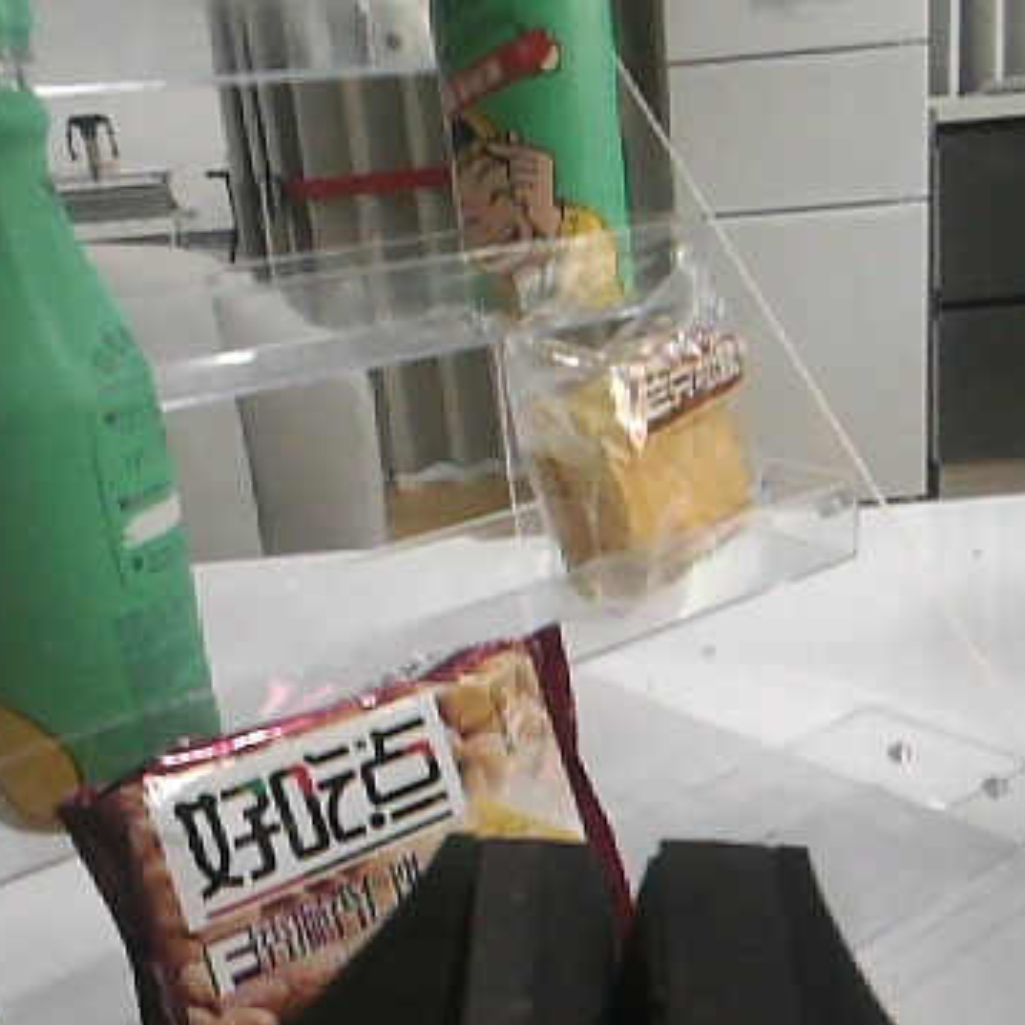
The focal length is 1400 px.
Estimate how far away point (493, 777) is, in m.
0.385
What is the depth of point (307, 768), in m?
0.354
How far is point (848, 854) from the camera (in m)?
0.519
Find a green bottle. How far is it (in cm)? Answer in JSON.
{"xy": [15, 387], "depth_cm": 33.4}
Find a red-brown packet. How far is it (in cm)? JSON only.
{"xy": [253, 851], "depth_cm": 34.3}
